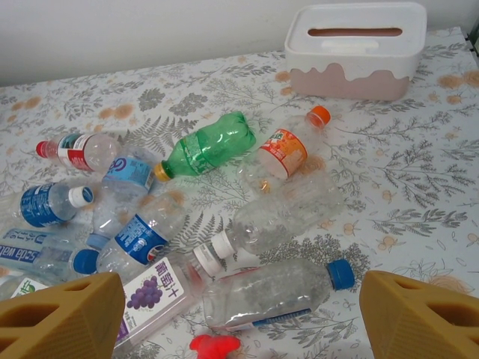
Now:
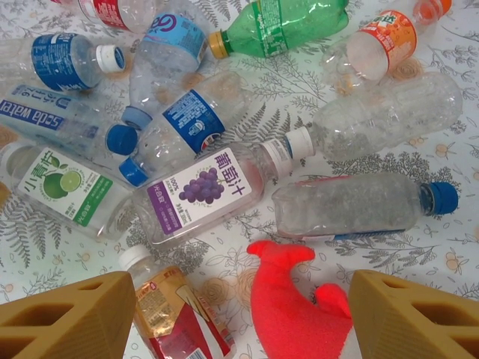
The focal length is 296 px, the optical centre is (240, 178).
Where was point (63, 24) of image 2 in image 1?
[52, 172]
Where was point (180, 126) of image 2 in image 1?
[126, 245]
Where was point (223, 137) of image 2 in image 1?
[171, 245]
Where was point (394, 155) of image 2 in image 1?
[310, 239]
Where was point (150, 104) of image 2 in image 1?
[112, 226]
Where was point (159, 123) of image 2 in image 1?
[111, 245]
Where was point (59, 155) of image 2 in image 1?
[35, 282]
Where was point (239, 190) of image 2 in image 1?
[174, 292]
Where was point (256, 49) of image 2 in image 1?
[189, 171]
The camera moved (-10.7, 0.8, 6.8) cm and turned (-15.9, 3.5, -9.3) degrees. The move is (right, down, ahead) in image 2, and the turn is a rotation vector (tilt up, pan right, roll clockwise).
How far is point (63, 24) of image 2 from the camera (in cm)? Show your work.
In image 1: (52, 172)
Lens distortion: small
Without the rotation = (52, 172) rotated by (15.9, -3.5, 9.3) degrees = (23, 49)
Disparity in x = 23 − 63 = -40 px
Pixels from centre = 23 − 240 = -217 px
Depth = (focal length × move right − pixels from centre × move ahead) ÷ disparity = (296 × (-10.7) − (-217) × 6.8) ÷ (-40) = (-3167.2 − (-1475.6)) ÷ (-40) = -1691.6 ÷ (-40) = 42.3 cm
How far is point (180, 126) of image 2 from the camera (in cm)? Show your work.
In image 1: (126, 245)
Lens distortion: small
Without the rotation = (126, 245) rotated by (15.9, -3.5, 9.3) degrees = (104, 142)
Disparity in x = 104 − 180 = -76 px
Pixels from centre = 104 − 240 = -136 px
Depth = (focal length × move right − pixels from centre × move ahead) ÷ disparity = (296 × (-10.7) − (-136) × 6.8) ÷ (-76) = (-3167.2 − (-924.8)) ÷ (-76) = -2242.4 ÷ (-76) = 29.5 cm
